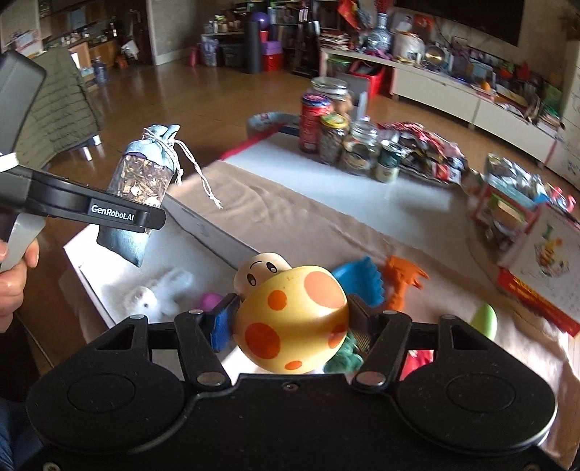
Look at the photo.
Locate the spotted toy with one point.
=> (294, 322)
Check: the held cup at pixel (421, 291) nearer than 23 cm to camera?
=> I can't tell, because I don't see any held cup.
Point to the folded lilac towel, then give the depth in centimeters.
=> This image doesn't seem to have a folded lilac towel in it.
